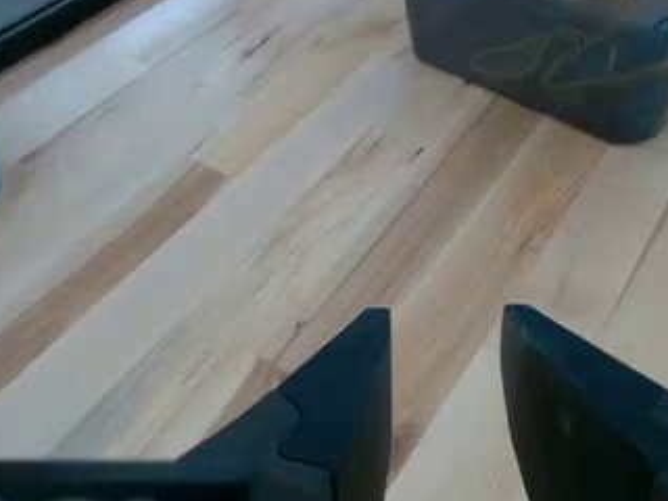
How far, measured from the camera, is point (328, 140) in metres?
0.41

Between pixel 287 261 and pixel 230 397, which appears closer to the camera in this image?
pixel 230 397

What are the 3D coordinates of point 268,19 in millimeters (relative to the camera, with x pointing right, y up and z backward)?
(-49, 176, -514)

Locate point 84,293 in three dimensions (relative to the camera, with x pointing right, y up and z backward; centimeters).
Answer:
(-12.6, -2.1, -35.7)

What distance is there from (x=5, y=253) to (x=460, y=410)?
258mm

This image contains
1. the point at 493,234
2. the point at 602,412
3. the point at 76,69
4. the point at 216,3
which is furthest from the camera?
the point at 216,3

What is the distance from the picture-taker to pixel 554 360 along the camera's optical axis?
0.08m

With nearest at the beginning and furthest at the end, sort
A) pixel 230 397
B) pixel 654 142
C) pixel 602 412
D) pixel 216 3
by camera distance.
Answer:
pixel 602 412, pixel 230 397, pixel 654 142, pixel 216 3

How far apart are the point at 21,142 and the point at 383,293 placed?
0.867 ft

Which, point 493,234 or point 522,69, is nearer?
point 493,234

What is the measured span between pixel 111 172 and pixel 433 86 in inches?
8.21

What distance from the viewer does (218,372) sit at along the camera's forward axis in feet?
1.04

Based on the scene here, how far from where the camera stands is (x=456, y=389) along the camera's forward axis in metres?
0.30

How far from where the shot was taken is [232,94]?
455 mm

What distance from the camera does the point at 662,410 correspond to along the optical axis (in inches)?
2.70

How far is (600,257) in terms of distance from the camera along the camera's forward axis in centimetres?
33.2

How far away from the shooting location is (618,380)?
3.00 inches

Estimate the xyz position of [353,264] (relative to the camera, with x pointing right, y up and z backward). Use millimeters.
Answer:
(11, -7, -348)

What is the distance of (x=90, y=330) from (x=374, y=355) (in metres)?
0.28

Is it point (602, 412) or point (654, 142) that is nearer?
point (602, 412)

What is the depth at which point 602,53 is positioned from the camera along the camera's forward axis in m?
0.34

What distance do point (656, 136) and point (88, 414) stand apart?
335 millimetres

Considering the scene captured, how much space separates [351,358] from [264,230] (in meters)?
0.29
